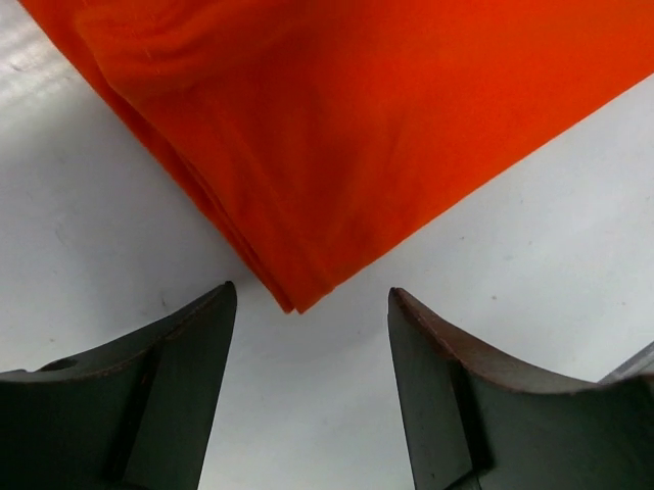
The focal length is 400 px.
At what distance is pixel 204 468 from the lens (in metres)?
0.193

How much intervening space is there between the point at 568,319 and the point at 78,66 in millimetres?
280

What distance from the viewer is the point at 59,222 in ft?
0.393

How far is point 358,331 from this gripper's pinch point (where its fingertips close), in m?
0.049

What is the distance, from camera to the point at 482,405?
0.197 ft

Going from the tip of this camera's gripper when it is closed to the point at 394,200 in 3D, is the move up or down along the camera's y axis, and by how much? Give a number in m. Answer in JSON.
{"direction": "up", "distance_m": 0.036}

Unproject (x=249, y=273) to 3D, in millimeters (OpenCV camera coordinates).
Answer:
(-29, 10, 153)

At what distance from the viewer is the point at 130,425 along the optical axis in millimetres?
73

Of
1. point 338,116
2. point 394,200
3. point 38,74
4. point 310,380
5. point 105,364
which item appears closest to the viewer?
point 105,364

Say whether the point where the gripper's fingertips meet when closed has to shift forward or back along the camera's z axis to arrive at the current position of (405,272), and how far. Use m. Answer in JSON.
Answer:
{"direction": "forward", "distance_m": 0.032}

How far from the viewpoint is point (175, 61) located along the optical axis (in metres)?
0.096

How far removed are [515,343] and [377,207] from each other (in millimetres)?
152

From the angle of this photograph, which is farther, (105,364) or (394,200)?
(394,200)

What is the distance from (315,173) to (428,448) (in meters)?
0.088

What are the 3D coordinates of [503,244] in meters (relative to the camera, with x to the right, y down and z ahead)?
(0.088, -0.002, 0.197)

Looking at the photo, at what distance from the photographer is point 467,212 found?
0.179 m

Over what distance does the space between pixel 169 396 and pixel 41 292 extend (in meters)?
0.070

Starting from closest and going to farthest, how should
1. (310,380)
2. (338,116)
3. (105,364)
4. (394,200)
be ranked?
1. (105,364)
2. (338,116)
3. (394,200)
4. (310,380)

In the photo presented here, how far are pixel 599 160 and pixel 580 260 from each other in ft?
0.201

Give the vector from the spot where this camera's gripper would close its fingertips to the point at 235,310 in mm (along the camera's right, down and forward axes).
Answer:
(-28, 6, 3)

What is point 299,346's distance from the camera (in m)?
0.179

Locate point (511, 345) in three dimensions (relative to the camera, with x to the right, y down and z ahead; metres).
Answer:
(0.113, 0.059, 0.241)

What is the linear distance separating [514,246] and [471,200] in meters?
0.044

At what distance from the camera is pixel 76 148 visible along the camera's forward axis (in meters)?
0.113

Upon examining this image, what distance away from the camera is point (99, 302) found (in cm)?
13.6

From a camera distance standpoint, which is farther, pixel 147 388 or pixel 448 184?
pixel 448 184

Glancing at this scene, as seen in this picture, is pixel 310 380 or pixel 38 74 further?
pixel 310 380
